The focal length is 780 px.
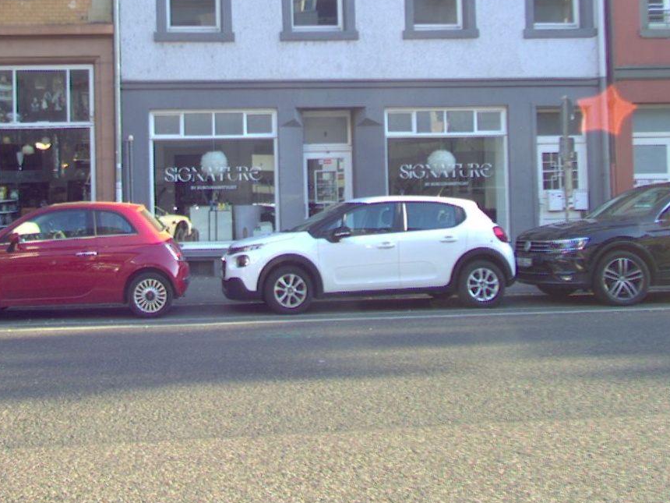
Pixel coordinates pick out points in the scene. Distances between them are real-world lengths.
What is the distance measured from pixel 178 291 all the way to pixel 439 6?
9.86m

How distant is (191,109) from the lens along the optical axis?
13808 mm

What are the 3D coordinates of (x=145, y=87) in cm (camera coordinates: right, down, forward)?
(-340, -285, 1352)

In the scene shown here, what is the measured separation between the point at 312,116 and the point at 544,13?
19.5ft

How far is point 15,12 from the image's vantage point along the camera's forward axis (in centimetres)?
1290

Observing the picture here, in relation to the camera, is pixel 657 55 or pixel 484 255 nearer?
pixel 484 255

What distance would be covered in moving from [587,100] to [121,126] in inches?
346

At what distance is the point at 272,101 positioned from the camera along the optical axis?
557 inches

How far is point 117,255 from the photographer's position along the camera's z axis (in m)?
9.65

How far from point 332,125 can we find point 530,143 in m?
3.72

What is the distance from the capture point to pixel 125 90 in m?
13.4

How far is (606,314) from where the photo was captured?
32.5ft

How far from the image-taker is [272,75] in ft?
46.3

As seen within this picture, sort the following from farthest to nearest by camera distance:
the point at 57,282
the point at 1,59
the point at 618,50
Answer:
1. the point at 618,50
2. the point at 1,59
3. the point at 57,282

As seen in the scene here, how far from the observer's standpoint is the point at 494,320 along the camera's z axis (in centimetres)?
955

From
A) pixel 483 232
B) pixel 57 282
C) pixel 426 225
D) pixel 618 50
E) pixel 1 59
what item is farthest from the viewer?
pixel 618 50

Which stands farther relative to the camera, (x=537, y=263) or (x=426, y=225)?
(x=426, y=225)

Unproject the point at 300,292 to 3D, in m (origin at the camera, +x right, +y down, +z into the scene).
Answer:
(-0.47, 0.50, 10.04)

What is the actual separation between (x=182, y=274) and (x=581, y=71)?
9381mm

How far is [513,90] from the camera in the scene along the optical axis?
50.0 ft

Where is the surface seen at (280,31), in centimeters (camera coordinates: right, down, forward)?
(-100, -393, 1412)

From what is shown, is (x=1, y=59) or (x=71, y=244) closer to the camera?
(x=71, y=244)

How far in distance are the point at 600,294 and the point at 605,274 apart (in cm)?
27
